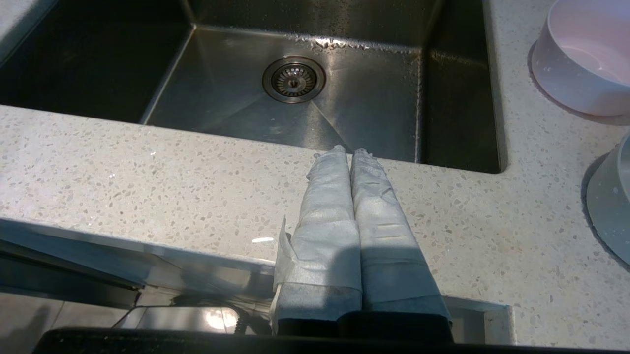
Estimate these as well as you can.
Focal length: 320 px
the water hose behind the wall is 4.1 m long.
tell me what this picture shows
a gripper with fingers wrapped in pale material points toward a metal sink set in a speckled light countertop, with two round pale containers at the right edge.
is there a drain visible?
yes, there's a round metal drain at the bottom of the basin.
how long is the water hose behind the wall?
it's 4.1 m long.
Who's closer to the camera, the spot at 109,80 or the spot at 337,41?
When the spot at 109,80 and the spot at 337,41 are compared by distance to the camera, the closer is the spot at 109,80.
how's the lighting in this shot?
uneven, with bright patches and dark shadows
